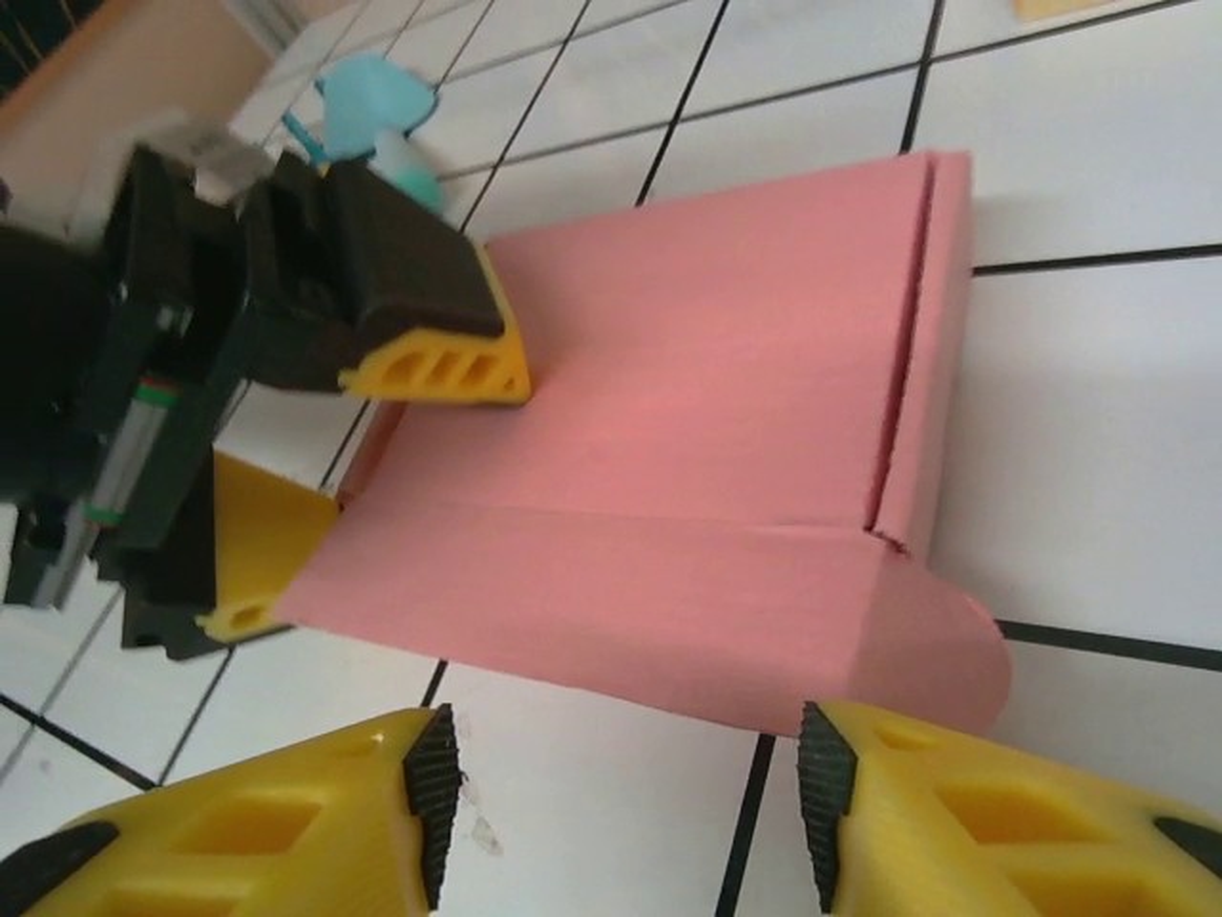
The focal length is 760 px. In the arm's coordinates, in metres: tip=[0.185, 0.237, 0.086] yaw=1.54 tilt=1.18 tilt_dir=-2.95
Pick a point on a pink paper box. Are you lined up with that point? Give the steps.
Pink paper box: pixel (690, 533)
Going straight down, the gripper lands at: (816, 854)
Error right in the picture ≈ -0.004 m
Error up in the picture ≈ 0.052 m
Picture right, in the arm's axes = (cos(yaw), sin(yaw)) = (cos(1.54), sin(1.54)) = (0.031, 1.000)
Picture up, in the arm's axes = (-sin(yaw), cos(yaw)) = (-1.000, 0.031)
Move = error right × picture right + error up × picture up = -0.004 × (0.031, 1.000) + 0.052 × (-1.000, 0.031) = (-0.052, -0.002) m
Target = tip + move = (0.185, 0.237) + (-0.052, -0.002) = (0.133, 0.235) m
Distance to move = √((-0.052)² + (-0.002)²) = 0.052 m
Lined up (within 0.02 m)? 0.052 ≥ 0.02, so no
